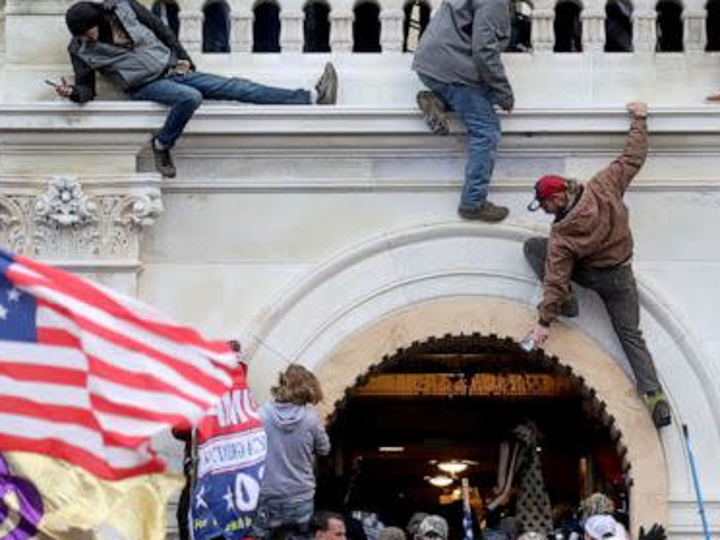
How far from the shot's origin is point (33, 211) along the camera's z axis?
109 feet

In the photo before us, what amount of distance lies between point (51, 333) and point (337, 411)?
8.22 metres

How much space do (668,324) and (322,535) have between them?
10.1 feet

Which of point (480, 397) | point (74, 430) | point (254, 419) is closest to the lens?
point (74, 430)

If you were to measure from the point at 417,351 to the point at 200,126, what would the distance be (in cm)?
240

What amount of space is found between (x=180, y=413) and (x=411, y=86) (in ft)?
26.2

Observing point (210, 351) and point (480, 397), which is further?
point (480, 397)

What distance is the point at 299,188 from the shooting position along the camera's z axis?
33.3 metres

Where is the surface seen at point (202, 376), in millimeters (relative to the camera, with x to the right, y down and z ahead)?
(-872, 589, 25935)

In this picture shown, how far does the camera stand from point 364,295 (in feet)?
109

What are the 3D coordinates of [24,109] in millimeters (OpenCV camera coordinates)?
(-2360, -1129, 32959)

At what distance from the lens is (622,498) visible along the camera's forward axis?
35.5 meters

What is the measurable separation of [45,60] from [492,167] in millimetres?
3281

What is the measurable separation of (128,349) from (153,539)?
260cm

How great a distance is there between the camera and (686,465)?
108 feet

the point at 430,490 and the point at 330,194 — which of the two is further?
the point at 430,490

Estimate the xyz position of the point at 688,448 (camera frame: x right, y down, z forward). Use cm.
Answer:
(231, 125, 3292)

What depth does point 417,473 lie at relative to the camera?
129 ft

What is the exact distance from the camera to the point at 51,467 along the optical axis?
2764 cm

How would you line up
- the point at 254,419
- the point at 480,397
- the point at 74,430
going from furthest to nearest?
the point at 480,397 > the point at 254,419 > the point at 74,430

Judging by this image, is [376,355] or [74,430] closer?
[74,430]

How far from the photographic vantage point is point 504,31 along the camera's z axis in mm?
32703

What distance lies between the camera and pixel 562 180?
3245 centimetres
